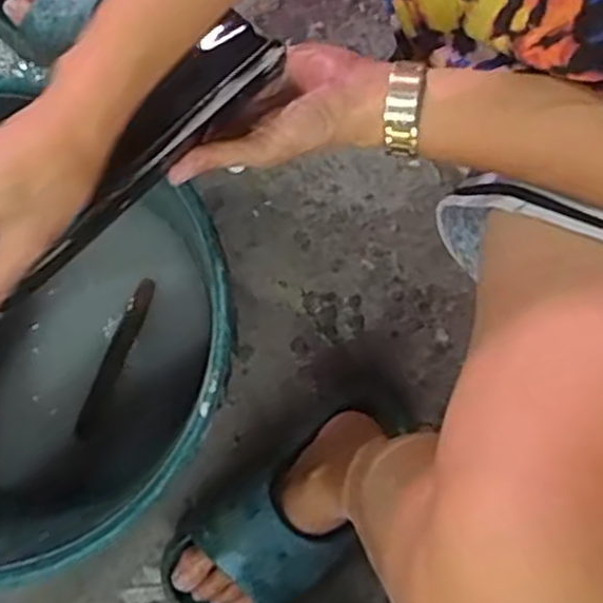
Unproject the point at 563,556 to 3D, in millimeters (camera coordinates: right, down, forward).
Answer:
(95, 90, 307)

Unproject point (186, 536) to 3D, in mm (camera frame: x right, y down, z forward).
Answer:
(-108, 208, 736)

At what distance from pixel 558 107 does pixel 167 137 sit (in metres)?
0.214

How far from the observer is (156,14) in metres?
0.351

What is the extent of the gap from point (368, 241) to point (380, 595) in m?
0.338

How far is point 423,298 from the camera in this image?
804 mm

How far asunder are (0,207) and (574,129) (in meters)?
0.296

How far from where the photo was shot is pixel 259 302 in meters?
0.793

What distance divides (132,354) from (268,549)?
0.682 ft

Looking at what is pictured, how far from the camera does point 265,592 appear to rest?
720 millimetres

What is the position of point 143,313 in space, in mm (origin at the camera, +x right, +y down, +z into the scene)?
(-139, 8, 671)

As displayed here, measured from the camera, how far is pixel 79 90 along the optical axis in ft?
1.167

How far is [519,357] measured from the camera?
37.2cm

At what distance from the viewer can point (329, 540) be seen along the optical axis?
703 millimetres

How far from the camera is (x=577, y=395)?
1.137ft

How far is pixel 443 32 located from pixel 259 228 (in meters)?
0.348

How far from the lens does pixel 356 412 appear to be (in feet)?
2.433

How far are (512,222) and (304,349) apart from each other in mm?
373
